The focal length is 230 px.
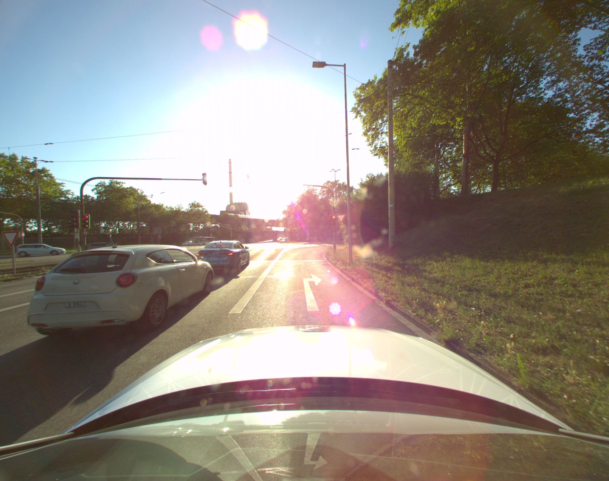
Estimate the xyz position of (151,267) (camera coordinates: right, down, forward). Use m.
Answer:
(-2.79, 0.50, 4.04)

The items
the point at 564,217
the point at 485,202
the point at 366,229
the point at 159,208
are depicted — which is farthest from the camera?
the point at 159,208

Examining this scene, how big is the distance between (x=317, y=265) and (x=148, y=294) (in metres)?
8.89

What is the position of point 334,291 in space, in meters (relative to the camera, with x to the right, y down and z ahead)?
(0.74, 1.46, 6.46)

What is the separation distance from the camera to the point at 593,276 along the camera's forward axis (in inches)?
171

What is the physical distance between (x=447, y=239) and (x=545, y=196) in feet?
15.3

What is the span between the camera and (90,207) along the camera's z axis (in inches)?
2508

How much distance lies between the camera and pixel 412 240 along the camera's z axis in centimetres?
1291

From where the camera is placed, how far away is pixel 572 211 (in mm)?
8241

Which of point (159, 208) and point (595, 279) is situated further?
point (159, 208)

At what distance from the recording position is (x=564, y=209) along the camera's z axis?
860 centimetres

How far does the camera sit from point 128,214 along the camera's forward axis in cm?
6203

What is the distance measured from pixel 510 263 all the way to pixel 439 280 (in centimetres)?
187

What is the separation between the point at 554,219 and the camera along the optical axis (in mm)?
8219

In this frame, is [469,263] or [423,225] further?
[423,225]

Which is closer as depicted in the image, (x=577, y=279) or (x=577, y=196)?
(x=577, y=279)

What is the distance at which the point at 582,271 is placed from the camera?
4668 millimetres

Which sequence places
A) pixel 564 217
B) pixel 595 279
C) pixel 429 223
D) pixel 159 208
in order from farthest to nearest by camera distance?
pixel 159 208, pixel 429 223, pixel 564 217, pixel 595 279

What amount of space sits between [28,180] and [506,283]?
209 feet

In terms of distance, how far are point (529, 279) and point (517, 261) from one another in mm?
1495

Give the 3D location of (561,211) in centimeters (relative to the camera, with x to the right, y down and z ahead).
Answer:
(963, -105, 869)

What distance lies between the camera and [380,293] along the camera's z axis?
5.62m

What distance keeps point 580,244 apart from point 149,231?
81609 millimetres
